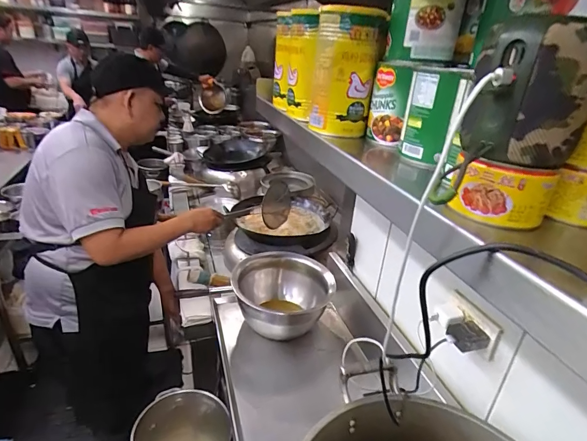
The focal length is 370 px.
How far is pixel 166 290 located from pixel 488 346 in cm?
100.2

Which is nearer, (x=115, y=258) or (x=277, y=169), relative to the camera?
(x=115, y=258)

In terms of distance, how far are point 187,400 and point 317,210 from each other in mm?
1026

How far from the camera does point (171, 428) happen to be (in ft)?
3.74

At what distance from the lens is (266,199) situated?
1.43 metres

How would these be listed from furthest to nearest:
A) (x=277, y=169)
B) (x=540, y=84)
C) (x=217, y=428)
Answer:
(x=277, y=169) > (x=217, y=428) > (x=540, y=84)

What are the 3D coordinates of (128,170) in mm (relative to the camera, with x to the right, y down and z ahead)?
(-474, -142, 1073)

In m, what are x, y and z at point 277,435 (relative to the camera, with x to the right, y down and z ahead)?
(-0.037, 0.508, 0.884)

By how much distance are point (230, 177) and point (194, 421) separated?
5.600 ft

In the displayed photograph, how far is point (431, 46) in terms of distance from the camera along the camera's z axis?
1.734 ft

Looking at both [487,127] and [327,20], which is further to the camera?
[327,20]

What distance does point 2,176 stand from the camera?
2.21m

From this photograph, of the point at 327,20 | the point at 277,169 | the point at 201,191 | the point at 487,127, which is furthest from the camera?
the point at 277,169

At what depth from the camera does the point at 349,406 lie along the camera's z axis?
1.866ft

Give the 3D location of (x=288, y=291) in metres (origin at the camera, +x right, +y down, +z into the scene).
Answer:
(-0.017, 0.231, 1.216)

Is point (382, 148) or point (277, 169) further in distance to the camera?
point (277, 169)

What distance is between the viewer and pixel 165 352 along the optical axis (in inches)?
82.21

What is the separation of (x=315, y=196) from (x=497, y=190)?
6.381 ft

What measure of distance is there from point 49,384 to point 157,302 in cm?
64.7

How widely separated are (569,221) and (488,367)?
17.02 inches

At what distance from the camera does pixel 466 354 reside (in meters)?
0.68

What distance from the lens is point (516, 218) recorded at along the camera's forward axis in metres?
0.32

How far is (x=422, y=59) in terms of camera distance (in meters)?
0.53
